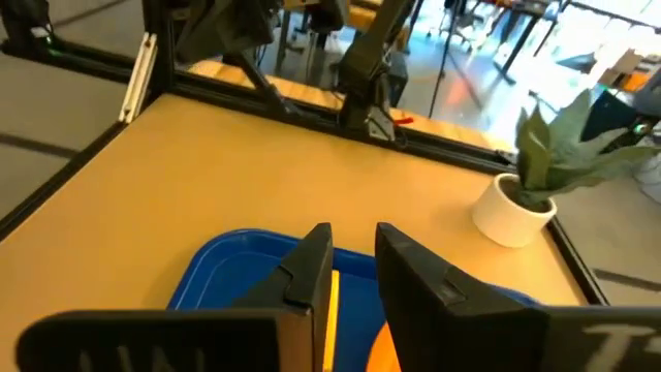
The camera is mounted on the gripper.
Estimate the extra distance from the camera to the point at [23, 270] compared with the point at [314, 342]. It's 26 centimetres farther away.
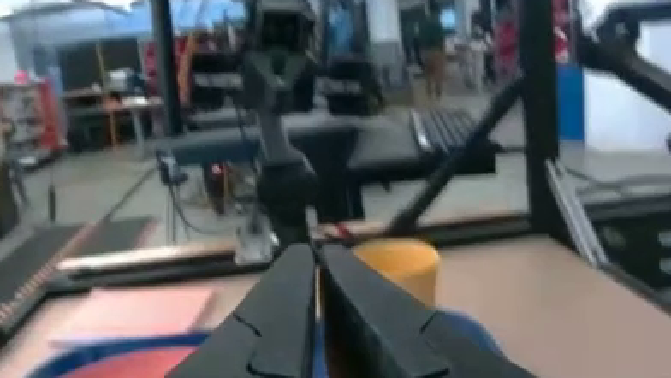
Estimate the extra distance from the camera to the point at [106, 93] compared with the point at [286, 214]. It's 399 centimetres farther away.
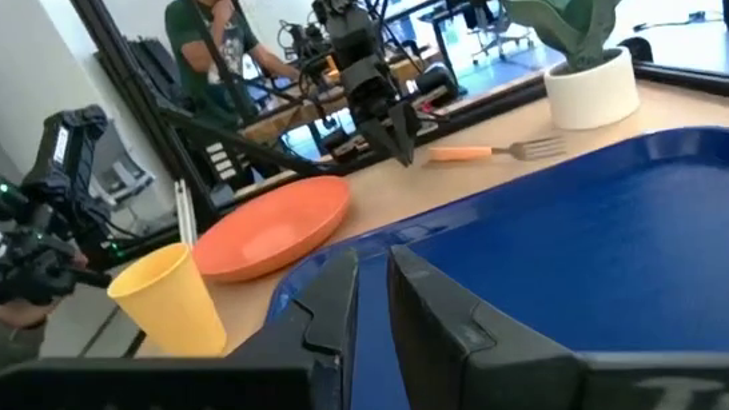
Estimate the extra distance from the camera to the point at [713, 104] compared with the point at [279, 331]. It's 42 centimetres farther away.
